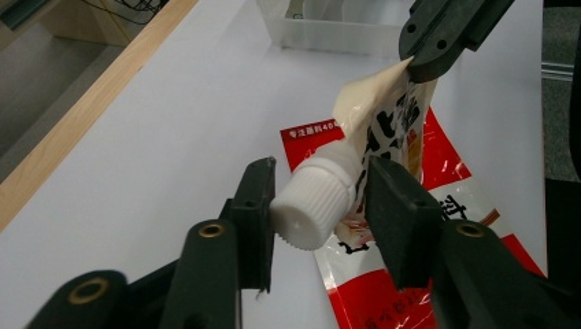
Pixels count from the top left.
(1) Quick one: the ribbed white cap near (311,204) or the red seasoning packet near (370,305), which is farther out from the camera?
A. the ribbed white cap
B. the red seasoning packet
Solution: B
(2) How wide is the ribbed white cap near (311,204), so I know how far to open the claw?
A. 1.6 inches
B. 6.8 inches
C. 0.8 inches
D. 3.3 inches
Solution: C
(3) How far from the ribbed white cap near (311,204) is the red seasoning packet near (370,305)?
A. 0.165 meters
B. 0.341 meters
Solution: A
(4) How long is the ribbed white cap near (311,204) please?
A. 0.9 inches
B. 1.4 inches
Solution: B
